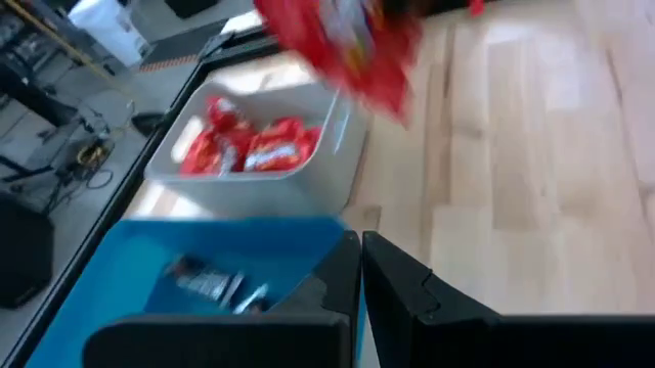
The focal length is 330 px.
Of the point at (x=27, y=328) and the point at (x=149, y=29), which has the smaller depth? Answer in a sentence.
Comparing the point at (x=27, y=328) and the point at (x=149, y=29), the smaller distance from the camera belongs to the point at (x=27, y=328).

Find which of the point at (x=569, y=69) and the point at (x=474, y=66) lies farther from the camera. Answer in a sentence.
Comparing the point at (x=474, y=66) and the point at (x=569, y=69), the more distant object is the point at (x=474, y=66).

Of the point at (x=520, y=73) and the point at (x=190, y=52), which sits deeper in the scene? Answer in a sentence.
For the point at (x=520, y=73) versus the point at (x=190, y=52), the deeper object is the point at (x=190, y=52).

I need to know if the point at (x=133, y=276) is closer than 0.51 meters to the camera. Answer yes or no.
Yes.

Give an estimate of the distance between the point at (x=27, y=328) and the point at (x=474, y=66). Answer in m. Answer in a sentence.
The Euclidean distance from the point at (x=27, y=328) to the point at (x=474, y=66) measures 0.558 meters.

Please give distance of the point at (x=520, y=73) from the point at (x=149, y=29). Answer in m. Answer in a sentence.
Measured in 3D, the distance from the point at (x=520, y=73) to the point at (x=149, y=29) is 4.643 meters.

